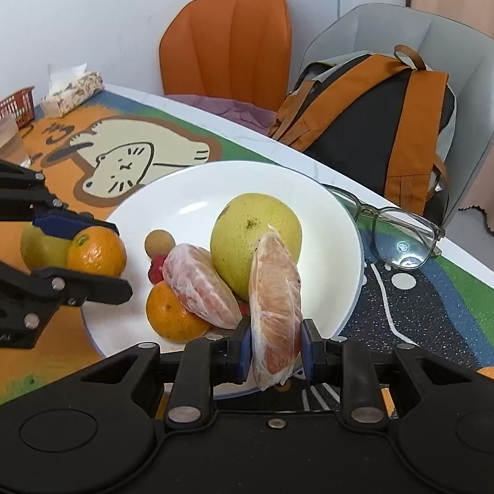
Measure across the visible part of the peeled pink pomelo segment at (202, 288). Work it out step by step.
Real size ≈ 2.5 cm
Edge pixels: (182, 304), (219, 276)
Size in pixels = sqrt((219 - 182)^2 + (304 - 276)^2) = 46 px
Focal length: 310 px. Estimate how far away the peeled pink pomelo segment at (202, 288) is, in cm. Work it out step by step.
Distance from the camera = focal length * real size / size in pixels = 310 * 2.5 / 46 = 16.8 cm
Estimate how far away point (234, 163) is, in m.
0.278
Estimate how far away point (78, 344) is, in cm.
20.8
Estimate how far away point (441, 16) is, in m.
0.459
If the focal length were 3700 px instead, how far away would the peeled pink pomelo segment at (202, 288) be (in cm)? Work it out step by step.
Distance from the camera = focal length * real size / size in pixels = 3700 * 2.5 / 46 = 201.1 cm
